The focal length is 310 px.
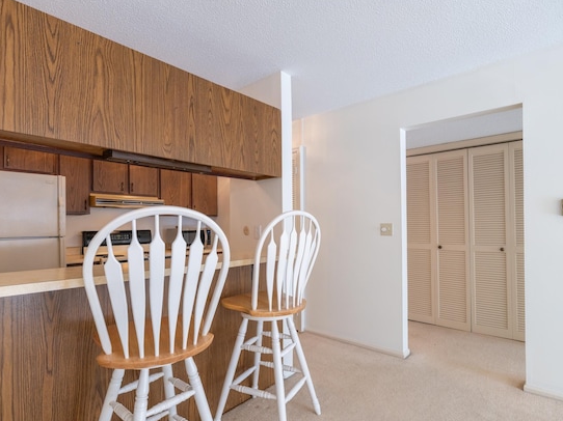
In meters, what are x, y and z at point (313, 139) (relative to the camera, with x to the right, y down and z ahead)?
(0.33, -0.74, 3.29)

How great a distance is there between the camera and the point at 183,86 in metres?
1.73

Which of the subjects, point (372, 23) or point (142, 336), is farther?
point (372, 23)

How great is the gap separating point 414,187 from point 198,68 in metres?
2.69

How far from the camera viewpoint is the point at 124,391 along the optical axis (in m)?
1.18

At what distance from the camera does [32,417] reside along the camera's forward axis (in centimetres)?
115

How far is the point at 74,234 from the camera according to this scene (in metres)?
3.27

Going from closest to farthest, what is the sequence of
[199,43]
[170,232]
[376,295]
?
[199,43]
[376,295]
[170,232]

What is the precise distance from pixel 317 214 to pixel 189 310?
7.37 feet

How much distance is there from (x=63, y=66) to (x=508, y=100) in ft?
8.56

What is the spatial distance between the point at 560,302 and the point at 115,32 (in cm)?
319

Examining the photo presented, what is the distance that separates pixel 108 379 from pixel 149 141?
1.12 m

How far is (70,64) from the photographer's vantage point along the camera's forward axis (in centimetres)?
133

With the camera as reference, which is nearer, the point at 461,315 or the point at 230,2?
the point at 230,2

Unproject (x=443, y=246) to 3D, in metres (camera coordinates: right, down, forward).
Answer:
(1.81, 0.41, 3.47)

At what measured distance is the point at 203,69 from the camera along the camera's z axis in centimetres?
233

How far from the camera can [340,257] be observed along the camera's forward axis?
3.01m

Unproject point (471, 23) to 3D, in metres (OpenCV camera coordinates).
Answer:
(1.06, -1.05, 1.78)

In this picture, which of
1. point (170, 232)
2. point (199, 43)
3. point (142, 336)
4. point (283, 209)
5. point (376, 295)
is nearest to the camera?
point (142, 336)

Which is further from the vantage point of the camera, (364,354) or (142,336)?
(364,354)

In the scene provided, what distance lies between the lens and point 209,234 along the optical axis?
4.13 meters

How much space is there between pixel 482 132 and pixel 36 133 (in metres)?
3.50

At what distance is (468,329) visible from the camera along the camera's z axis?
3.24 metres
